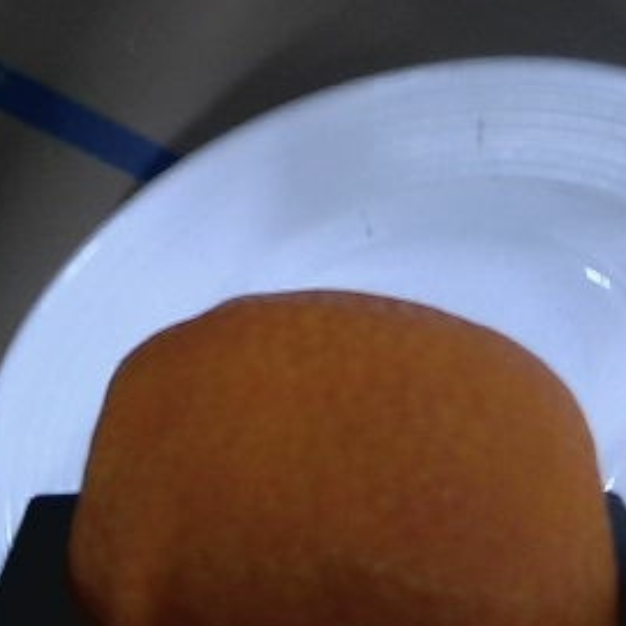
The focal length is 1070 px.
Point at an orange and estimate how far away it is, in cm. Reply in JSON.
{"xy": [343, 511], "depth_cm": 13.2}
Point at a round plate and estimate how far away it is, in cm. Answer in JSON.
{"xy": [592, 211], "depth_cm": 24.9}
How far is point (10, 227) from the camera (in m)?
0.240
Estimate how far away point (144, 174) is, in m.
0.240
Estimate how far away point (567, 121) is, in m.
0.229
